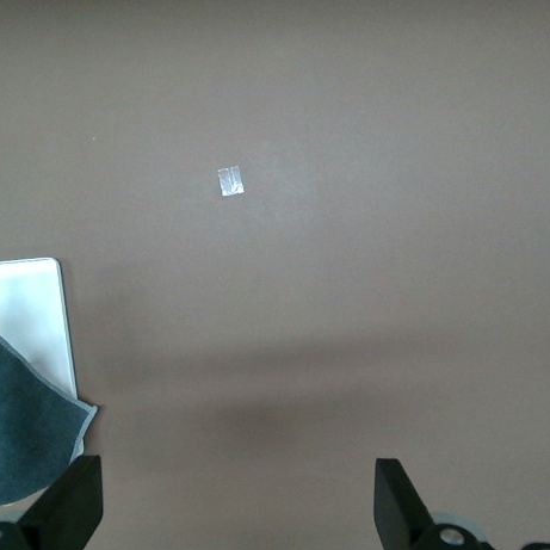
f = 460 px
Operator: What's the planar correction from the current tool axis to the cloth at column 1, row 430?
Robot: Aligning the claw with the cloth at column 1, row 430 in the gripper's own frame takes 0.249 metres left and 0.096 metres down.
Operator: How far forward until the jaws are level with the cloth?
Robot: 0.271 metres forward.
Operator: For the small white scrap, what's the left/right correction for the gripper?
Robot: 0.034 metres left to line up with the small white scrap.
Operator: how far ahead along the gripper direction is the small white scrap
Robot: 0.373 metres in the pointing direction.
